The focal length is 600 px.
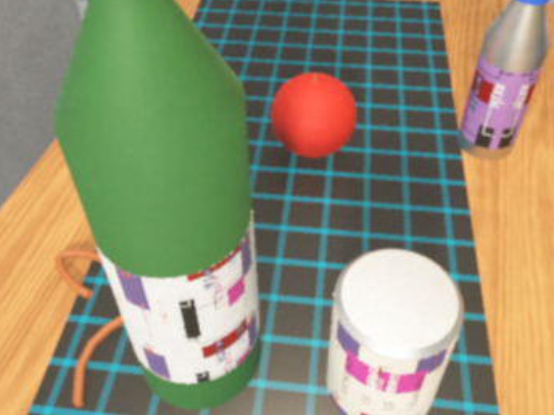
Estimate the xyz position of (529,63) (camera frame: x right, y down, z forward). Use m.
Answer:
(0.211, -0.120, 0.492)

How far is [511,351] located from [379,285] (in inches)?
6.22

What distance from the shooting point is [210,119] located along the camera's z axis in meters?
0.249

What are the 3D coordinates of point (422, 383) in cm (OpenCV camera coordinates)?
(8.4, 10.2, 35.2)

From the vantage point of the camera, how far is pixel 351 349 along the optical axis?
34.4 cm

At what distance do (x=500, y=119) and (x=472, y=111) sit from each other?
0.026 m

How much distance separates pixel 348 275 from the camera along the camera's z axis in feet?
1.168

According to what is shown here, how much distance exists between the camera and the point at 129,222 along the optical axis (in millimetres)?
270

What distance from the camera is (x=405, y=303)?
0.343 m

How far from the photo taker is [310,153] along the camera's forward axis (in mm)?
552

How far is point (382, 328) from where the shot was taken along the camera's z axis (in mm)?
333

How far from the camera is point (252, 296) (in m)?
0.367

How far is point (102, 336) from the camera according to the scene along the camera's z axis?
0.450 m

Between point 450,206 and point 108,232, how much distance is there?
34.7 cm

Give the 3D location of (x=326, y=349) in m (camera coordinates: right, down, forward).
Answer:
(0.036, 0.105, 0.446)
